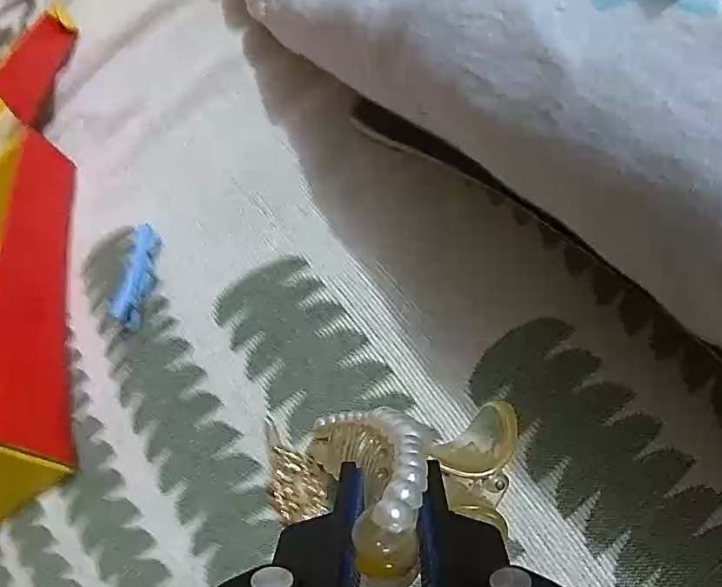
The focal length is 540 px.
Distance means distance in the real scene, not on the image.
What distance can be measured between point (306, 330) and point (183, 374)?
6.2 cm

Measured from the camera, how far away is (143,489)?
0.217m

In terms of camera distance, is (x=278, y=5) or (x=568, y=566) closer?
(x=568, y=566)

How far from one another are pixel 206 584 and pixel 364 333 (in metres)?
0.122

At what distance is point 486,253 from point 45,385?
22.4 centimetres

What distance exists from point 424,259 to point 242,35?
223 millimetres

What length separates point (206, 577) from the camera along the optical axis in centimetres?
19.0

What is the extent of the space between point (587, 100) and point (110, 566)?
0.856ft

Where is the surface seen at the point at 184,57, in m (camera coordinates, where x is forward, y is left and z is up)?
(0.355, 0.130, 0.175)

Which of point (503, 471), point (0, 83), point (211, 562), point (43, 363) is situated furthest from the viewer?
point (0, 83)

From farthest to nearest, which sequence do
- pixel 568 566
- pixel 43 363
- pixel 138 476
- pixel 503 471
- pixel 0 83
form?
pixel 0 83 → pixel 43 363 → pixel 138 476 → pixel 503 471 → pixel 568 566

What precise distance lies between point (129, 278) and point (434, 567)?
0.745 feet

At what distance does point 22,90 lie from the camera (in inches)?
13.93

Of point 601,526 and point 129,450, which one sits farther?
point 129,450

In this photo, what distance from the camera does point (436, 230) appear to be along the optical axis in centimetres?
22.7

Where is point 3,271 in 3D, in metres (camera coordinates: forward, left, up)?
(0.249, 0.196, 0.017)

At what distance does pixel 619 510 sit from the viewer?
0.488ft

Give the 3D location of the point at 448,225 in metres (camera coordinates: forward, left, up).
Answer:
(0.227, -0.037, 0.029)

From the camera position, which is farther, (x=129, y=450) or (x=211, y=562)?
(x=129, y=450)

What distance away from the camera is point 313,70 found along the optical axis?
0.964 feet

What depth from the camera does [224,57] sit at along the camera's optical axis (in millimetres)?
330

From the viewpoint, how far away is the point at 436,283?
0.215 metres

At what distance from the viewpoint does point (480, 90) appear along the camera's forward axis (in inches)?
5.34
